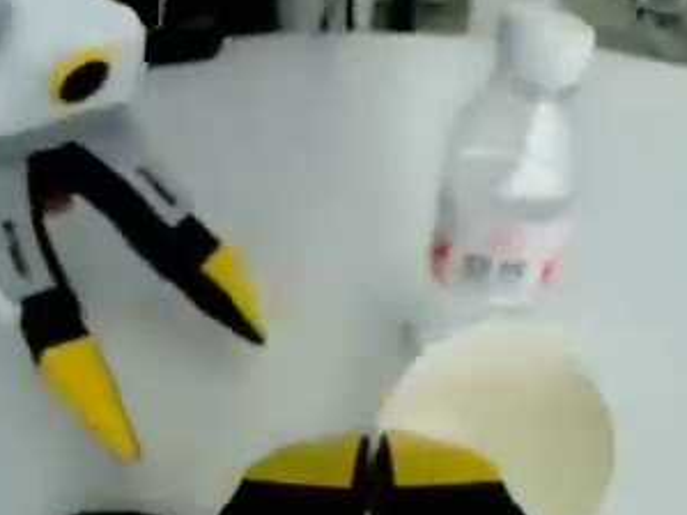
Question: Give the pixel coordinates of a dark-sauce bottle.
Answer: Not in this picture.

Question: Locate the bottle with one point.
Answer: (511, 175)

